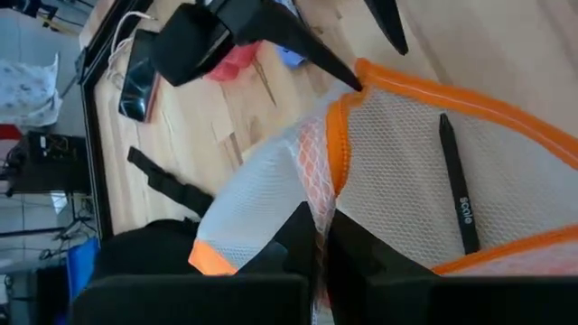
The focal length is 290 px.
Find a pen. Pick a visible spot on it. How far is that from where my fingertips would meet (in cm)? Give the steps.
Where the fingertips would meet: at (318, 216), depth ≈ 11.0 cm
Pen: at (462, 201), depth ≈ 21.1 cm
Forward = object depth − fingertip depth = 21.1 − 11.0 = 10.1 cm
Right of the fingertips ≈ 11.5 cm
Down from the fingertips ≈ 0.8 cm
Straight-line distance = √(forward² + right² + down²) = √(10.1² + 11.5² + 0.8²) = 15.3 cm
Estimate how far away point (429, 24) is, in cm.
23.8
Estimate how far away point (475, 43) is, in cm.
21.7
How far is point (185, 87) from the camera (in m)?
0.44
